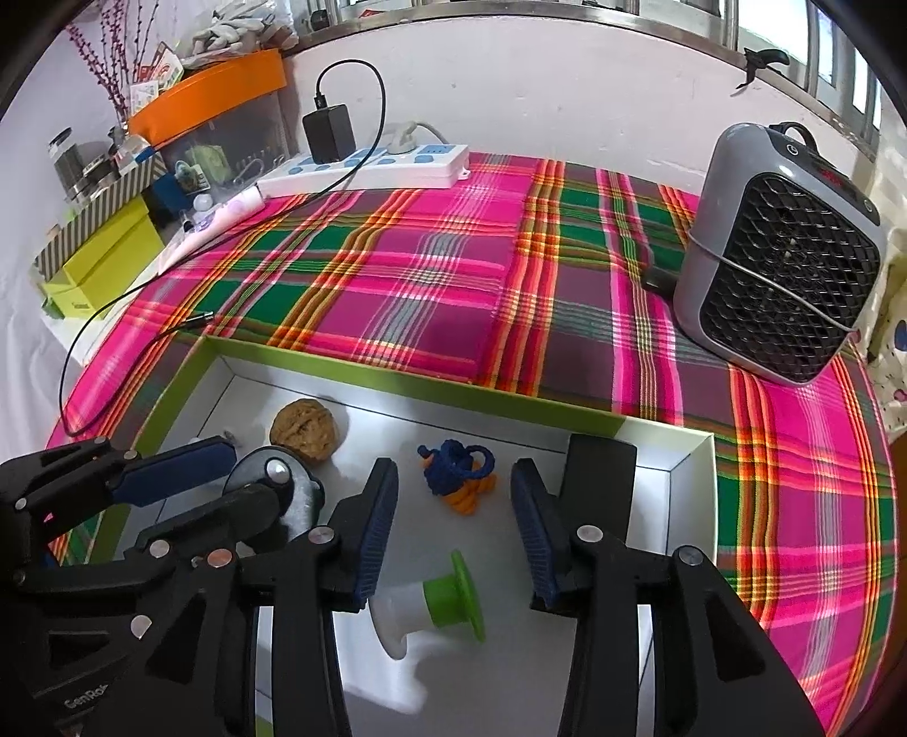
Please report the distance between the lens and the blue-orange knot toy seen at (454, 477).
Roughly 12.2 centimeters
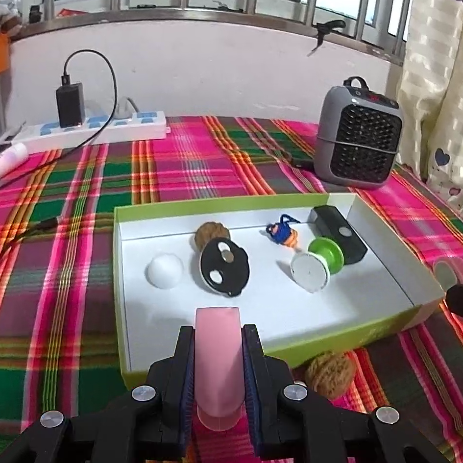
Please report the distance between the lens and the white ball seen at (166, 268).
Roughly 20.8 centimeters
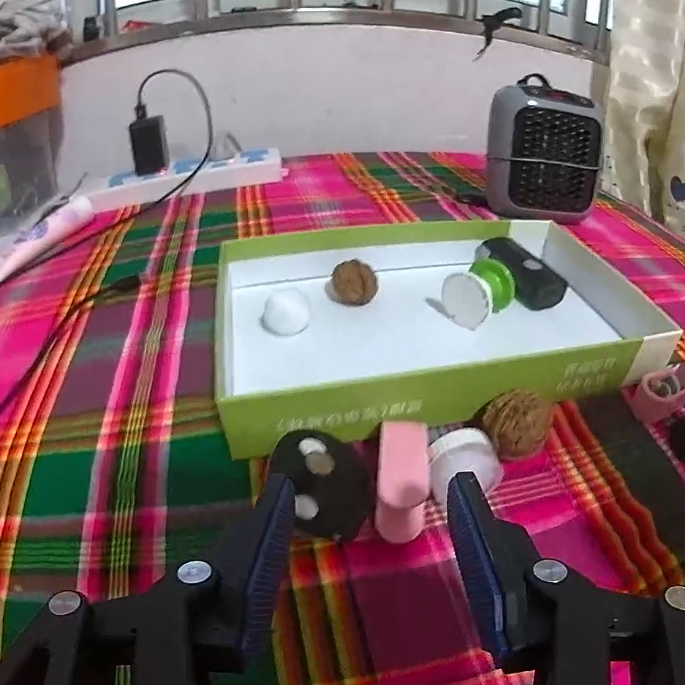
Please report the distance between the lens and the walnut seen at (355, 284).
Roughly 25.9 centimeters
